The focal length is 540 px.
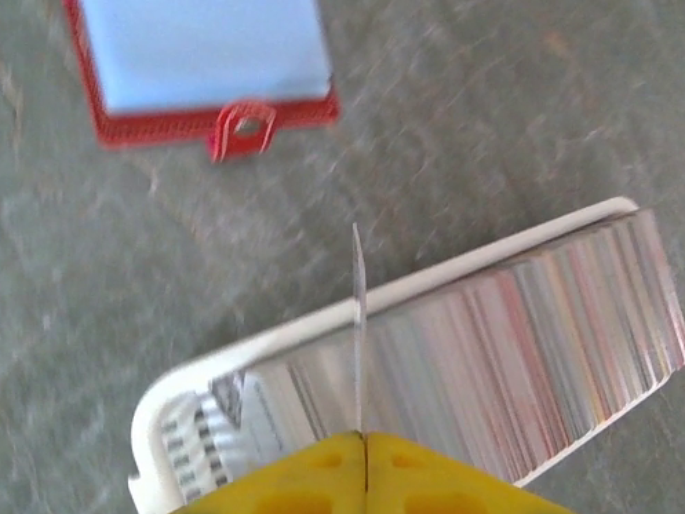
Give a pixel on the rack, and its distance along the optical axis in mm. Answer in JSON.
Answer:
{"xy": [186, 414], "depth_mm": 191}

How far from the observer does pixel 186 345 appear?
0.729 ft

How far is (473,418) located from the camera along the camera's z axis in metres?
0.210

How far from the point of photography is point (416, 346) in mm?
202

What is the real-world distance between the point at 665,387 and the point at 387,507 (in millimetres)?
354

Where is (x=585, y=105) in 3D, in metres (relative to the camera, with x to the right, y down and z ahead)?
(0.153, -0.096, 0.332)

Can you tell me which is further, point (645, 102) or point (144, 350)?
point (645, 102)

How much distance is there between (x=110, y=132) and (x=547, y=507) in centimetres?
20.1

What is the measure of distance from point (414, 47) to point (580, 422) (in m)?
0.202

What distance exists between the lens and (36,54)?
0.207 m

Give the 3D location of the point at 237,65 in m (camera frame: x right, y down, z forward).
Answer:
(-0.044, -0.081, 0.230)

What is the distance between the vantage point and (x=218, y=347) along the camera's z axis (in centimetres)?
22.8

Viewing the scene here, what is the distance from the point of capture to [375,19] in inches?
10.69

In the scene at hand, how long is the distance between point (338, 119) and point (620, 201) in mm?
156

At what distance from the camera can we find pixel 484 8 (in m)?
0.303

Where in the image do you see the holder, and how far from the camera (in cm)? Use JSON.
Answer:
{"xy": [193, 28], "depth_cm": 22.3}

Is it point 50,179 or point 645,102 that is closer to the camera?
point 50,179

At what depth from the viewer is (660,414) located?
1.122 feet
